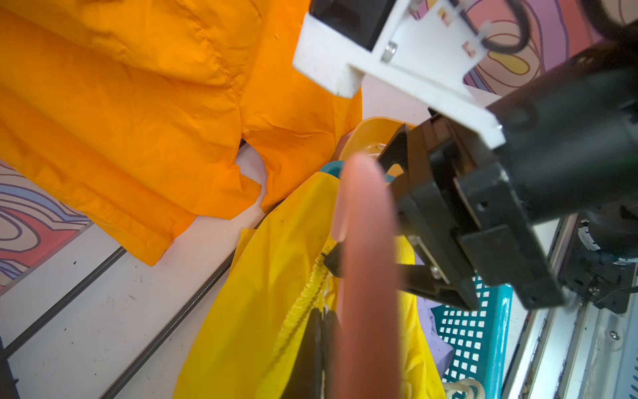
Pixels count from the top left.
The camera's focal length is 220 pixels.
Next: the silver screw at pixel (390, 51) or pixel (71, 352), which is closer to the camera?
The silver screw at pixel (390, 51).

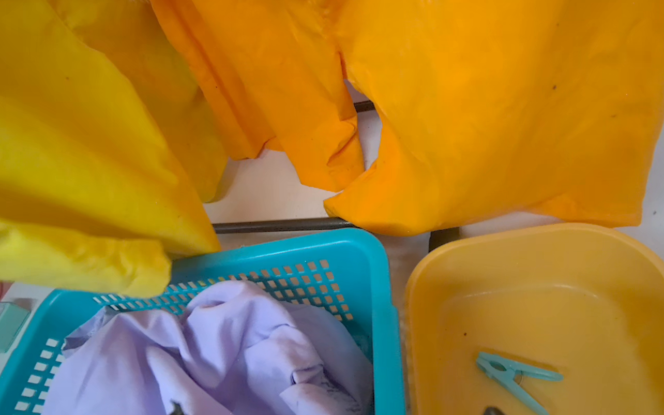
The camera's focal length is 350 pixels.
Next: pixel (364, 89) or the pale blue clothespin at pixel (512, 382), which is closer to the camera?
The pale blue clothespin at pixel (512, 382).

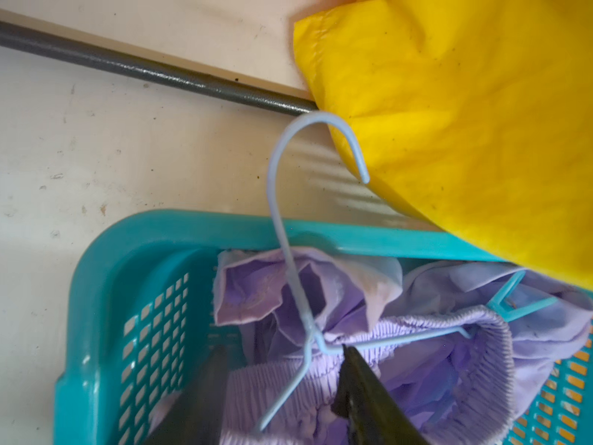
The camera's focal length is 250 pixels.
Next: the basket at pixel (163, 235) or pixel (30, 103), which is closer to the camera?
The basket at pixel (163, 235).

